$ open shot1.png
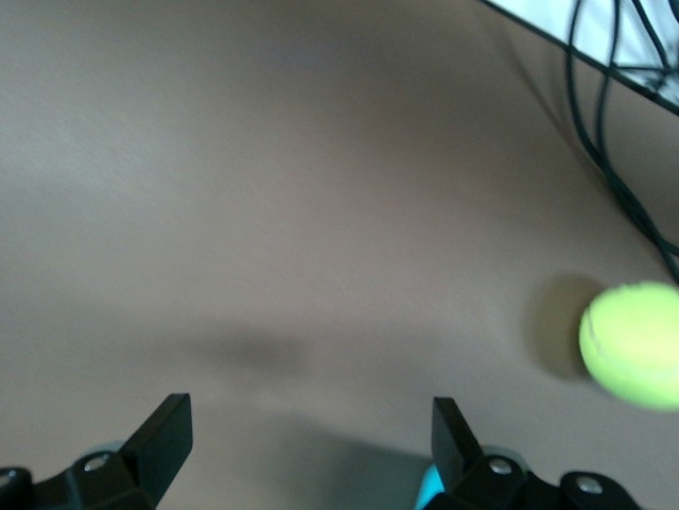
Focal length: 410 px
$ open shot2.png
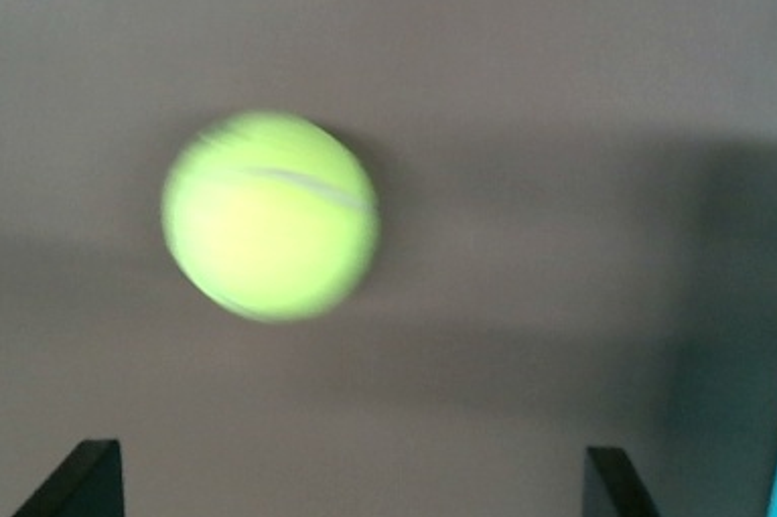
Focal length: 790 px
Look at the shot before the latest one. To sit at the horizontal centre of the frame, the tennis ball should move left.
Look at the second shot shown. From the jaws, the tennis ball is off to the left as seen in the photo.
